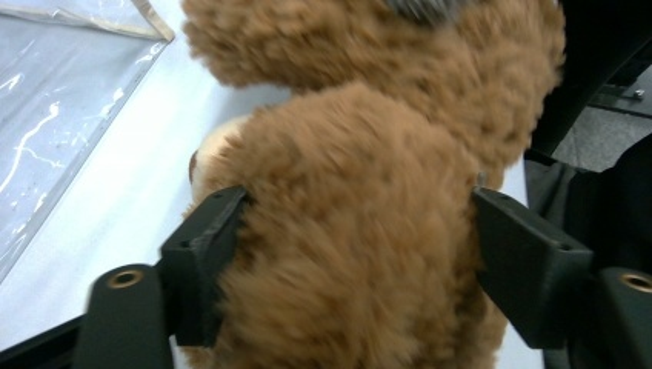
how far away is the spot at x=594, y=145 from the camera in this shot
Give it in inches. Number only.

41.0

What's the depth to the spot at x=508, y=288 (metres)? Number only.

0.076

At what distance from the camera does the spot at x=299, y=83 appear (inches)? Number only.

6.0

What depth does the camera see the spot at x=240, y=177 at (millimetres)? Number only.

94

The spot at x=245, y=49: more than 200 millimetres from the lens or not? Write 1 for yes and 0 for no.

0

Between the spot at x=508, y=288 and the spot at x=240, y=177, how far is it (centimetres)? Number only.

7.3

